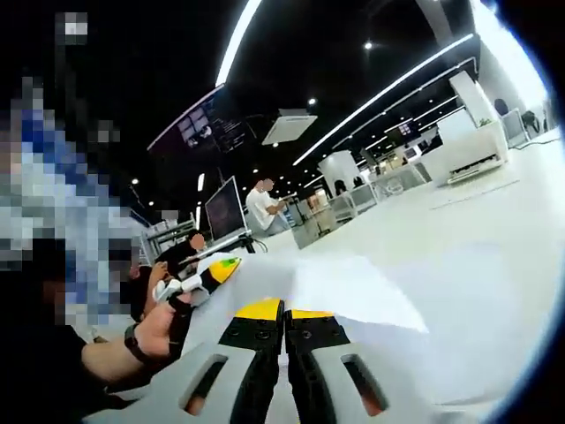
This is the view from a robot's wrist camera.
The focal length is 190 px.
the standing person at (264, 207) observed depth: 7.8 feet
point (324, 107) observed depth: 11.1 feet
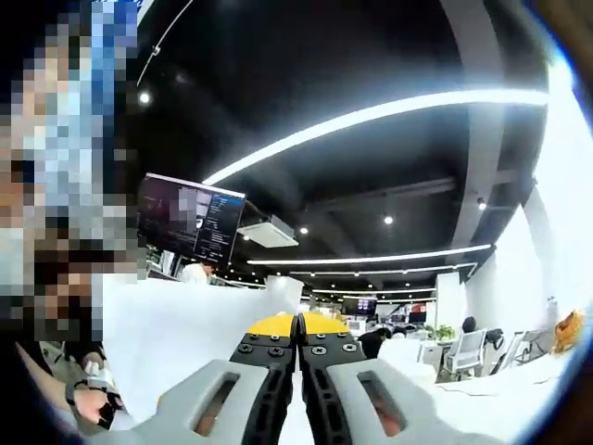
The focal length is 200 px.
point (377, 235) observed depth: 11.8 feet
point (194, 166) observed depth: 9.3 feet
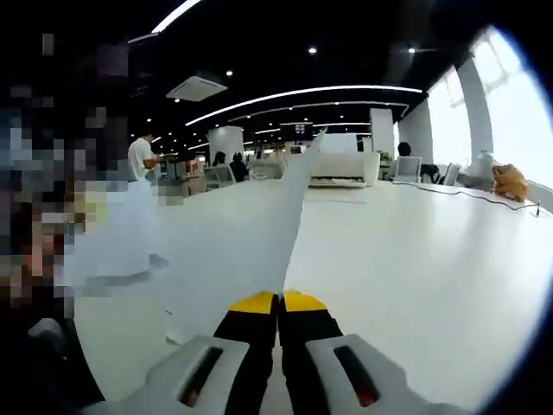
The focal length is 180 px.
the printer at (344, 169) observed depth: 2.5 feet
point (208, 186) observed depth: 11.8 feet
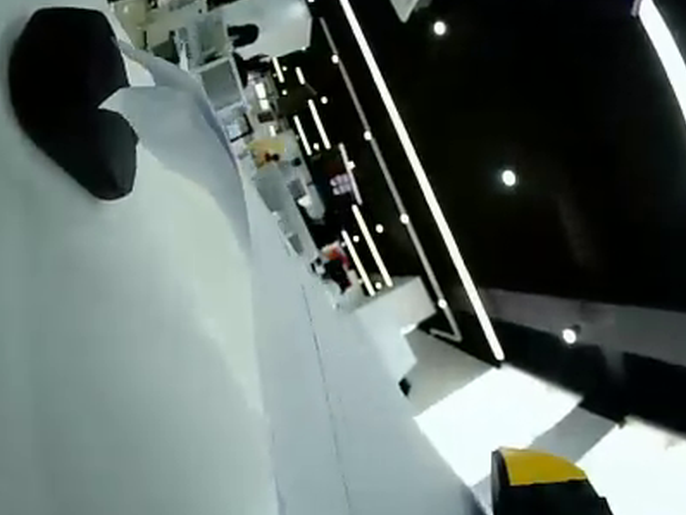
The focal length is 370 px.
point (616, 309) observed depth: 7.5 feet
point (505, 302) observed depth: 12.9 feet
